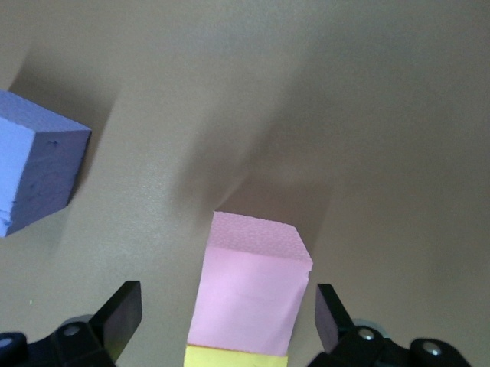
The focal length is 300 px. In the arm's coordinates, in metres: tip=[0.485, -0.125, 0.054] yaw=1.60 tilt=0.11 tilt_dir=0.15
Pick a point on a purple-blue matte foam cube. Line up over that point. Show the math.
Purple-blue matte foam cube: pixel (43, 144)
Spot straight below the gripper: (228, 297)
Error right in the image ≈ -0.096 m
Error up in the image ≈ 0.086 m
Image right, in the arm's axes = (cos(yaw), sin(yaw)) = (cos(1.60), sin(1.60)) = (-0.029, 1.000)
Image up, in the arm's axes = (-sin(yaw), cos(yaw)) = (-1.000, -0.029)
Move = error right × image right + error up × image up = -0.096 × (-0.029, 1.000) + 0.086 × (-1.000, -0.029) = (-0.083, -0.098) m
Target = tip + move = (0.485, -0.125) + (-0.083, -0.098) = (0.402, -0.223) m
Length of the move = √((-0.083)² + (-0.098)²) = 0.128 m
Lined up already (within 0.02 m)? 0.128 ≥ 0.02, so no
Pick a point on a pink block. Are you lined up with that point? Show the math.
Pink block: pixel (257, 264)
Spot straight below the gripper: (228, 297)
Error right in the image ≈ 0.017 m
Error up in the image ≈ 0.020 m
Image right, in the arm's axes = (cos(yaw), sin(yaw)) = (cos(1.60), sin(1.60)) = (-0.029, 1.000)
Image up, in the arm's axes = (-sin(yaw), cos(yaw)) = (-1.000, -0.029)
Move = error right × image right + error up × image up = 0.017 × (-0.029, 1.000) + 0.020 × (-1.000, -0.029) = (-0.020, 0.016) m
Target = tip + move = (0.485, -0.125) + (-0.020, 0.016) = (0.465, -0.109) m
Length of the move = √((-0.020)² + 0.016²) = 0.026 m
Lined up (within 0.02 m)? 0.026 ≥ 0.02, so no
